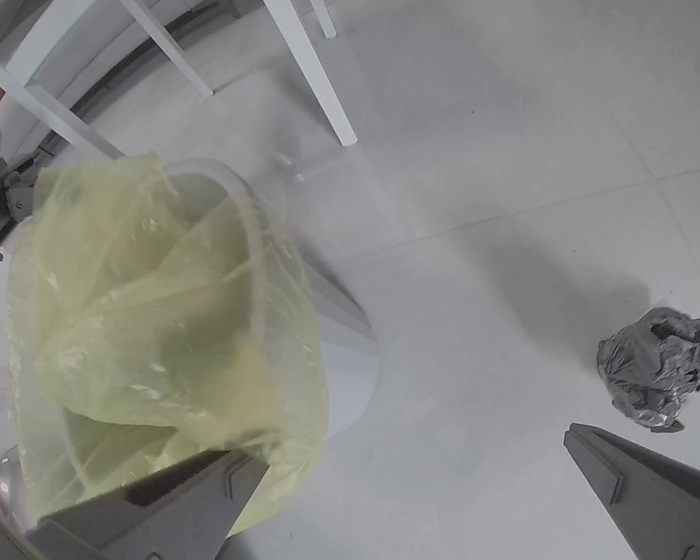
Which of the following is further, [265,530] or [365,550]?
[265,530]

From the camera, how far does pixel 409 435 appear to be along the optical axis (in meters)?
0.314

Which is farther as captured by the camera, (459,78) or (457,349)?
(459,78)

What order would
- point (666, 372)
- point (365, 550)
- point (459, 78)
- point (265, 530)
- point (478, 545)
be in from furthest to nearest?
point (459, 78), point (265, 530), point (365, 550), point (478, 545), point (666, 372)

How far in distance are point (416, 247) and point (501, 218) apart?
11.2 cm

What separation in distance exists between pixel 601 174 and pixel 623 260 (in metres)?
0.125

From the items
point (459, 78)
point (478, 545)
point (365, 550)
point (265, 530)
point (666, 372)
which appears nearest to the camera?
point (666, 372)

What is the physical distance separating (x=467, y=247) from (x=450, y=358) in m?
0.134

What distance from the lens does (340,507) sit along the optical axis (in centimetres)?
31.6

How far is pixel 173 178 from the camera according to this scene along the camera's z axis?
19.7 cm

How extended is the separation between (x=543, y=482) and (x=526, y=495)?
0.023 meters

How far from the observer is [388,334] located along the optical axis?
35.6 centimetres

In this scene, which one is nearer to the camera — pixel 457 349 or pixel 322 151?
pixel 457 349

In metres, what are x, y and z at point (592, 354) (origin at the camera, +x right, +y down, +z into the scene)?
(0.255, 0.082, 0.261)

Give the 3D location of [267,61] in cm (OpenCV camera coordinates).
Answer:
(-22.2, -52.3, 66.8)

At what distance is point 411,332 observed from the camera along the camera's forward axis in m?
0.347

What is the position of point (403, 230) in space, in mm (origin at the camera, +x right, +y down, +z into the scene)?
(67, -63, 389)

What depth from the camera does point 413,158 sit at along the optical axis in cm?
41.8

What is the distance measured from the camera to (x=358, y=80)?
51.9 cm

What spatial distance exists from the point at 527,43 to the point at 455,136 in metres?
0.279

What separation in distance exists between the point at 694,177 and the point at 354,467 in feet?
1.950

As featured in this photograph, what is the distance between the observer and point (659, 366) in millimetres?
127

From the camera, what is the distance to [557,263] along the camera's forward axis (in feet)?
0.994
